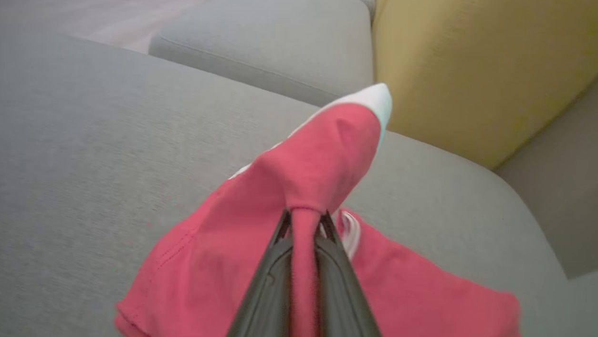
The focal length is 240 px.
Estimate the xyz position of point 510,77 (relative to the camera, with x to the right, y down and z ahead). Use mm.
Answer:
(379, -164, 416)

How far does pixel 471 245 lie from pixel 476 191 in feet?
0.458

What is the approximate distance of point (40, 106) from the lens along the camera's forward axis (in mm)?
285

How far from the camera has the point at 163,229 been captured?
0.691 feet

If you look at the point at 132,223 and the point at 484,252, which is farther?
the point at 484,252

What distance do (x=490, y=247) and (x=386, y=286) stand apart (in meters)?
0.197

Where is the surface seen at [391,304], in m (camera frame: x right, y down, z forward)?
(0.091, 0.133, 0.218)

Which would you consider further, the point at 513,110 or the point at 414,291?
the point at 513,110

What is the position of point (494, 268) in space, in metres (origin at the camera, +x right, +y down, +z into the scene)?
(0.252, 0.128, 0.284)

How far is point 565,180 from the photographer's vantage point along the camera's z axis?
0.402 meters

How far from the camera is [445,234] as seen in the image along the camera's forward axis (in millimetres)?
301

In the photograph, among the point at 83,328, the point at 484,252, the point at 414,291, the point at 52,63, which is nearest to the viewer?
the point at 83,328

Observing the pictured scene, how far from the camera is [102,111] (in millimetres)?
304

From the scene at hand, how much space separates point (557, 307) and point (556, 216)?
211 mm

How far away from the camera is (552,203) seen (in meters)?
0.411

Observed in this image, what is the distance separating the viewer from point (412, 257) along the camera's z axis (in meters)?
0.251

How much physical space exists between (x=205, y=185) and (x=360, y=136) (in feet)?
0.637

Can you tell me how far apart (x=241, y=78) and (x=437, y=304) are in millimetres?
548

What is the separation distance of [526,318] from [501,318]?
0.051 metres

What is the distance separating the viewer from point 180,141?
29.6cm

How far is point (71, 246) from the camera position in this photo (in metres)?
0.183

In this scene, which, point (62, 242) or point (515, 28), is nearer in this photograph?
point (62, 242)

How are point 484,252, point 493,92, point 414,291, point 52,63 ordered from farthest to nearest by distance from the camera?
1. point 493,92
2. point 52,63
3. point 484,252
4. point 414,291
